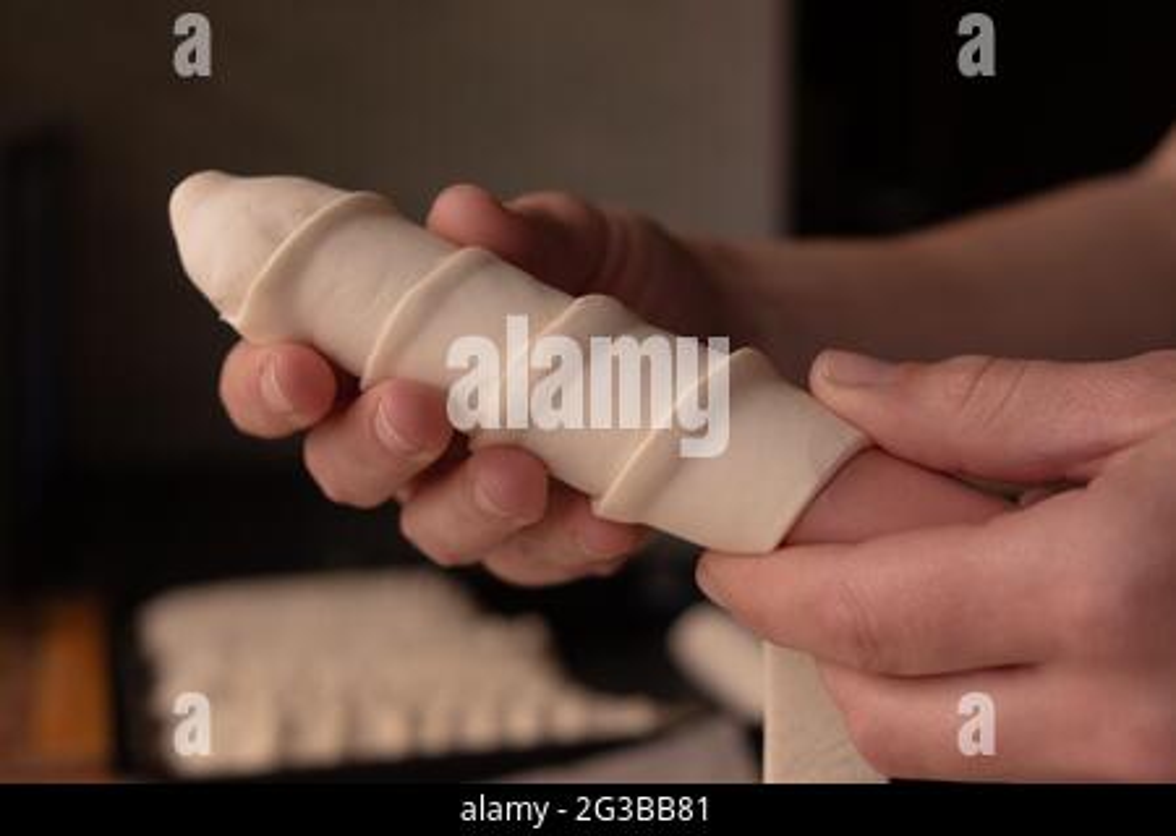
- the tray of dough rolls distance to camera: 1.2 metres.
